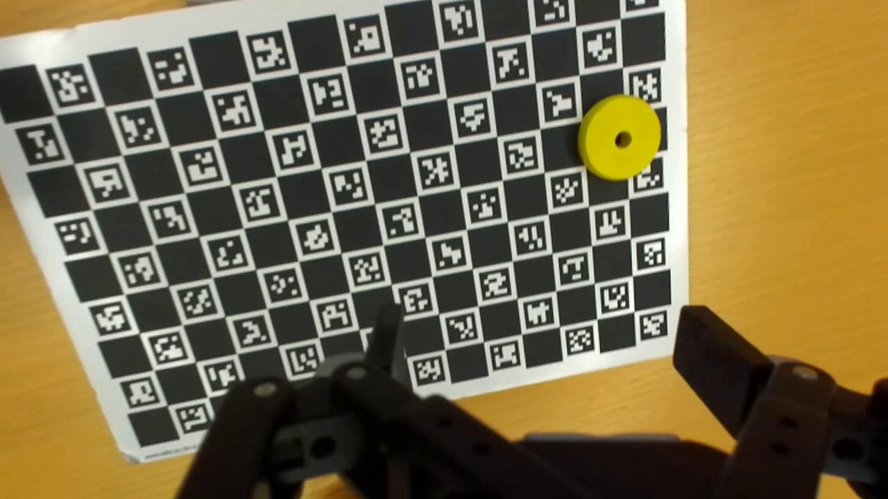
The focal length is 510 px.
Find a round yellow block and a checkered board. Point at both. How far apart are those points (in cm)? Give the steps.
Round yellow block: pixel (621, 122), depth ≈ 22.4 cm
Checkered board: pixel (291, 163), depth ≈ 22.4 cm
Offset in the image plane ≈ 14.6 cm
Depth offset = 22.4 - 22.4 = 0.0 cm
Straight-line distance = sqrt(offset in the image plane^2 + depth offset^2) = sqrt(14.6^2 + 0.0^2) = 14.6 cm
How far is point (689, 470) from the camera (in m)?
0.09
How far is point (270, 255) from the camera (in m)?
0.23
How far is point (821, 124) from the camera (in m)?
0.26
